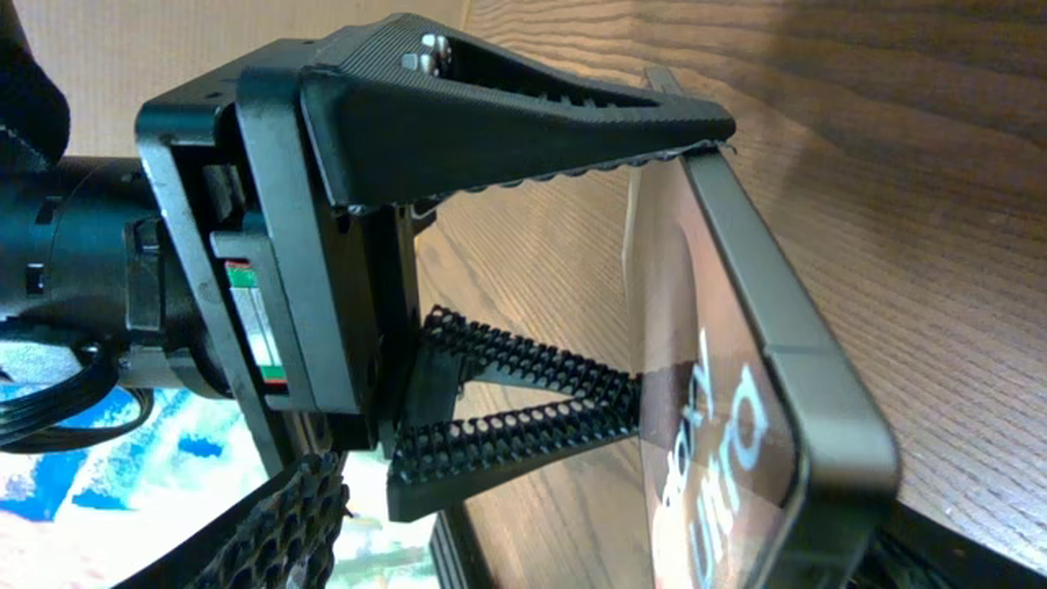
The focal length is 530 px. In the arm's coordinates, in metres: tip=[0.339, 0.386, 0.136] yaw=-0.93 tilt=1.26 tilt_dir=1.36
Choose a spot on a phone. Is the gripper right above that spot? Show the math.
Phone: pixel (769, 449)
Where the gripper would land: (958, 493)
Gap right in the picture ≈ 0.053 m, after correcting for the viewing angle (in raw pixels, the point is left of the landing spot)
Gap up in the picture ≈ 0.003 m
Picture right, in the arm's axes = (cos(yaw), sin(yaw)) = (cos(-0.93), sin(-0.93)) = (0.598, -0.802)
Picture up, in the arm's axes = (-sin(yaw), cos(yaw)) = (0.802, 0.598)
Move = gap right * picture right + gap up * picture up = 0.053 * (0.598, -0.802) + 0.003 * (0.802, 0.598) = (0.034, -0.041) m
Target = tip + move = (0.339, 0.386) + (0.034, -0.041) = (0.373, 0.345) m
Distance to move = sqrt(0.034^2 + (-0.041)^2) = 0.053 m
Lined up (within 0.02 m)? 0.053 >= 0.02, so no
